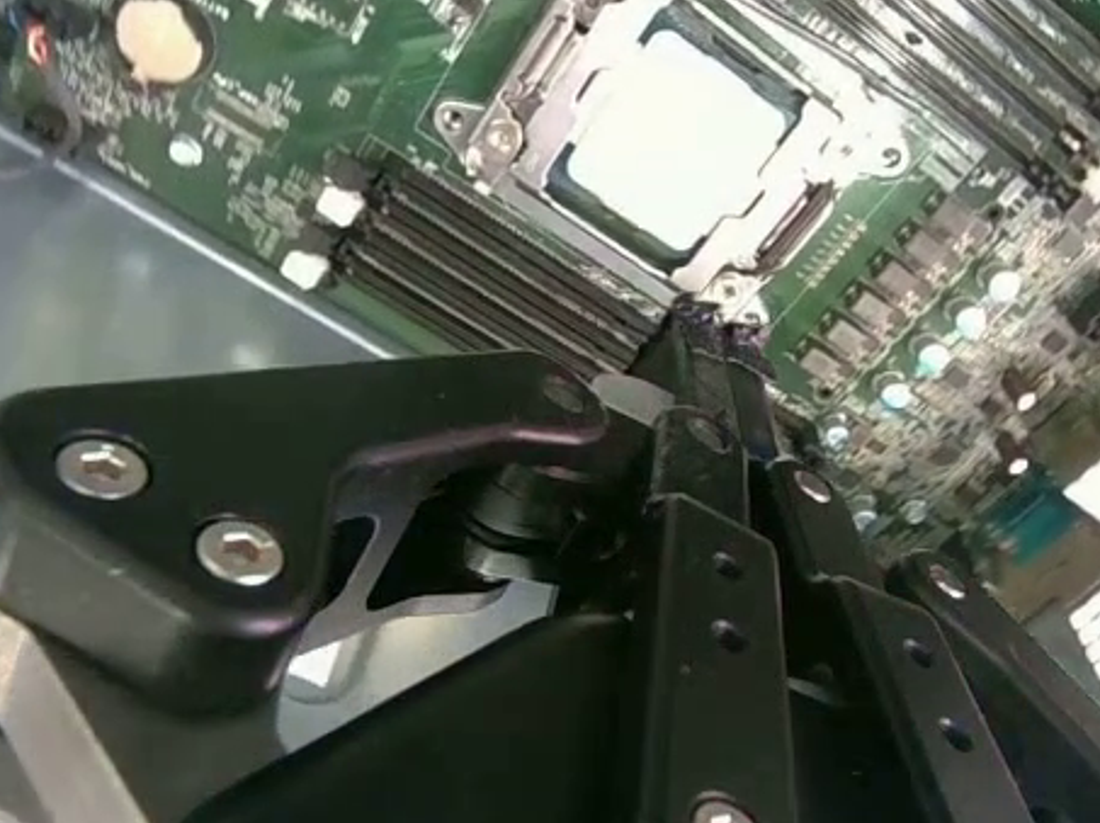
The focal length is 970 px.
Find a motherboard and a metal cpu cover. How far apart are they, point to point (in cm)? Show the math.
Motherboard: pixel (955, 112), depth: about 23.3 cm
Metal cpu cover: pixel (642, 129), depth: about 23.0 cm
Difference in the image plane: about 7.6 cm
Depth difference = 23.3 - 23.0 = 0.3 cm
Distance = sqrt(difference in the image plane^2 + depth difference^2) = sqrt(7.6^2 + 0.3^2) = 7.6 cm
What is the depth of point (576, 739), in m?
0.073
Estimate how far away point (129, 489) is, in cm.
6.9
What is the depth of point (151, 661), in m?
0.065
